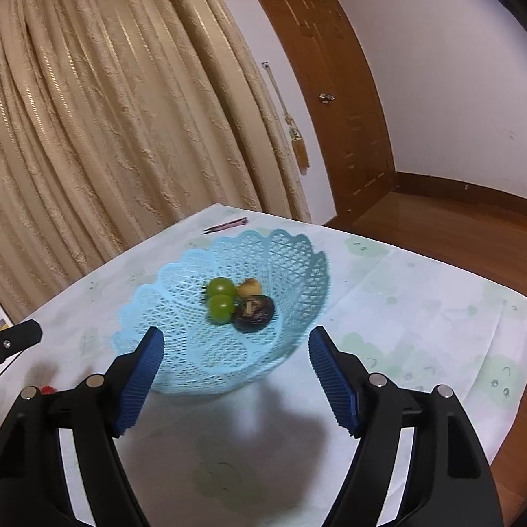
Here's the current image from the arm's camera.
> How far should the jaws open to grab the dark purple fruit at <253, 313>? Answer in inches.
1.6 inches.
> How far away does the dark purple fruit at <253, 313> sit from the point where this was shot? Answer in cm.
22.6 centimetres.
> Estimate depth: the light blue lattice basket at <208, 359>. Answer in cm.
22.6 centimetres.
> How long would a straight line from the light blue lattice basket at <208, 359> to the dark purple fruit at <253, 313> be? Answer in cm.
6.2 centimetres.
